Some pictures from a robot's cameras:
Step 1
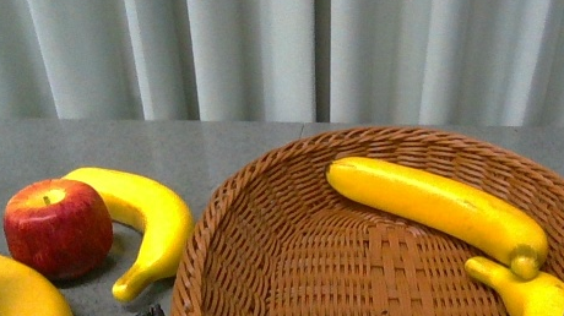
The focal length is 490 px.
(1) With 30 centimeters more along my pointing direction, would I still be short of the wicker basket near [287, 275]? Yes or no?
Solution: No.
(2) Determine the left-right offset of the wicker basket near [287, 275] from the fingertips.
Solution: 2.5 centimeters to the left, roughly.
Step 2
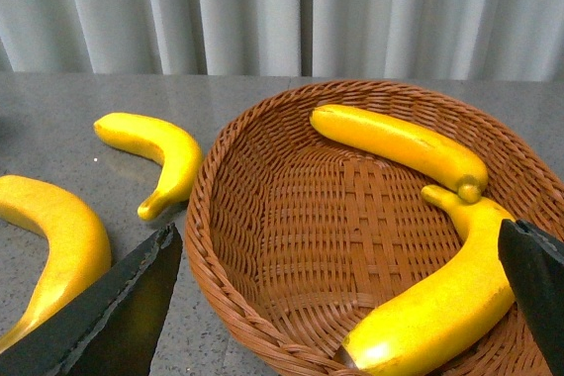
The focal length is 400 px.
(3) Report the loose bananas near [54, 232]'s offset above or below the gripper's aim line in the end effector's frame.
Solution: Just 13.0 centimeters down.
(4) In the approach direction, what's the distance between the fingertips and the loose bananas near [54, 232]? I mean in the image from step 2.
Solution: The loose bananas near [54, 232] is 13.8 centimeters ahead.
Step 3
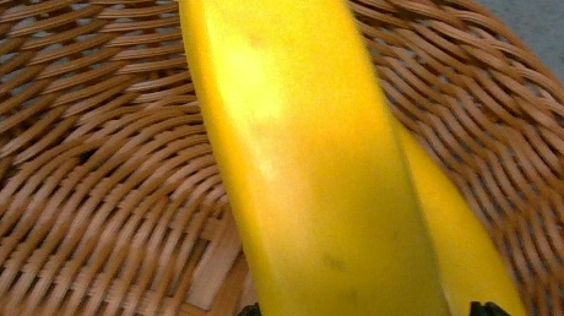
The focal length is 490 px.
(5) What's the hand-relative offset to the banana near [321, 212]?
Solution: 0.6 centimeters to the left, 2.7 centimeters up and 0.5 centimeters back.
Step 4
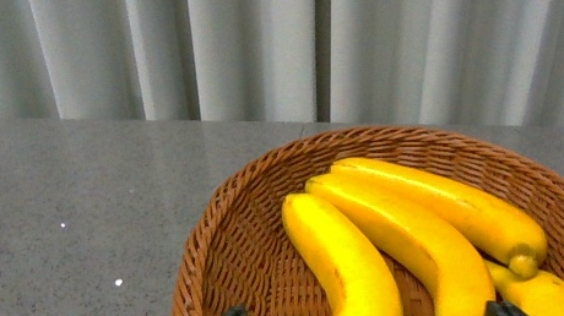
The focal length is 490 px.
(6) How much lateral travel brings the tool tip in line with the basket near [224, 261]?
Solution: Should be 6.3 centimeters to the left.
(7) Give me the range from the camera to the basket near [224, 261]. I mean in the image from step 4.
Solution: That's 30.7 centimeters.
